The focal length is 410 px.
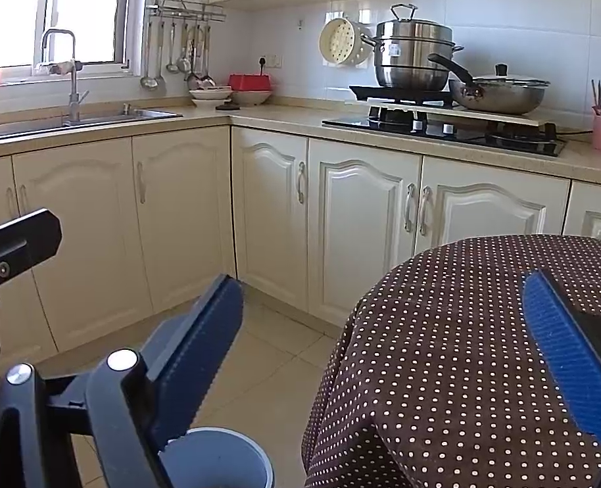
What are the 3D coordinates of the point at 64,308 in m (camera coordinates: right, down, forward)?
(-0.796, 0.247, 1.188)

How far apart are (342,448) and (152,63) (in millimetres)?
1887

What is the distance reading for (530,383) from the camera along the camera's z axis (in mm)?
302

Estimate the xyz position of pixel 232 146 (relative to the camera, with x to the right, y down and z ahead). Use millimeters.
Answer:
(-276, -372, 1563)

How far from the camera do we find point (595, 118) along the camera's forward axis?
100.6 centimetres

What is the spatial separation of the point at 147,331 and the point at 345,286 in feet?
2.571

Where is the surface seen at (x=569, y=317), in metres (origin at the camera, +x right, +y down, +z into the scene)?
(0.063, 0.021, 0.081)

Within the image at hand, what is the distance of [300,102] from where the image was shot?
1983 millimetres

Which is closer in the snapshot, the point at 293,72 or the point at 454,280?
the point at 454,280

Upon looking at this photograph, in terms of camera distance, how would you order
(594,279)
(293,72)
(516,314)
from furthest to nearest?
(293,72) → (594,279) → (516,314)

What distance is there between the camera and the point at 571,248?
54.6 centimetres

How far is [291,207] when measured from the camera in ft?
4.704

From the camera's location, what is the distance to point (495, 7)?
47.90 inches

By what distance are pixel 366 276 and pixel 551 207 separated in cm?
62.8

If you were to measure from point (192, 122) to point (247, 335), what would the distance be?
811 mm

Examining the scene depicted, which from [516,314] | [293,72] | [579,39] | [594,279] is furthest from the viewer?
[293,72]

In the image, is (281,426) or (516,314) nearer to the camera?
(516,314)

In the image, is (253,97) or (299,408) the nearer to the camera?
(299,408)

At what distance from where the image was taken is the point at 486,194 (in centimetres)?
95.5

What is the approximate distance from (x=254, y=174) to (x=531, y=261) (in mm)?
1158

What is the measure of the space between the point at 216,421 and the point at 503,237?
948 millimetres

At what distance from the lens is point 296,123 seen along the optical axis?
1323 mm

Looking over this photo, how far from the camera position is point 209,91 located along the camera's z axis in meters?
1.835
